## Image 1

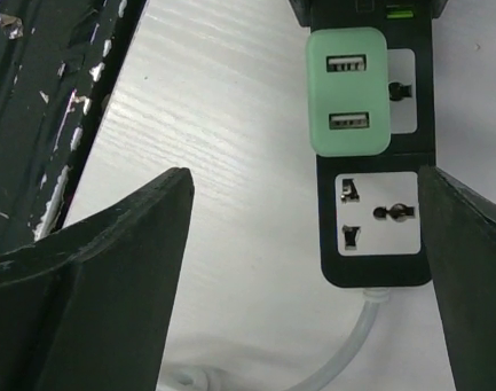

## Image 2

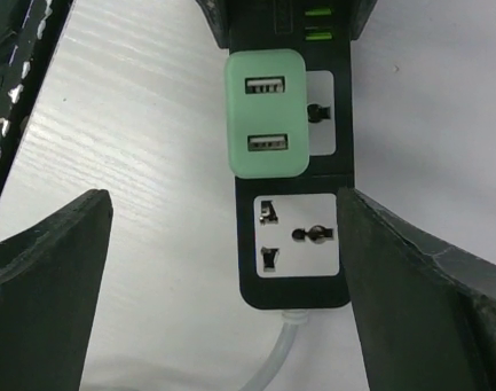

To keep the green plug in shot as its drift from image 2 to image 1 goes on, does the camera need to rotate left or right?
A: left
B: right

B

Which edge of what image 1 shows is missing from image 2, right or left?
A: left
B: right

A

